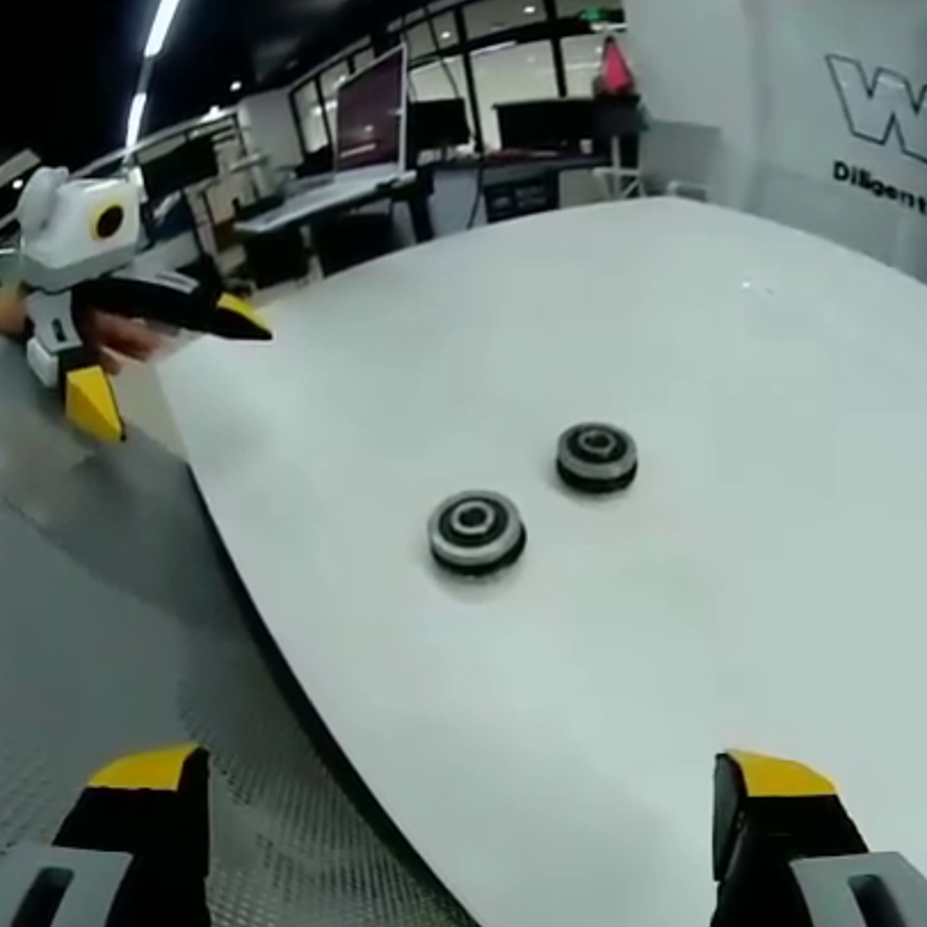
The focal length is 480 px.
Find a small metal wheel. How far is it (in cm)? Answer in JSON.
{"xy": [480, 537], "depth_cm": 20.6}
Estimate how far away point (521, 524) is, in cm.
21.5
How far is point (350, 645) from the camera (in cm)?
19.8
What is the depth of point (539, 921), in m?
0.114
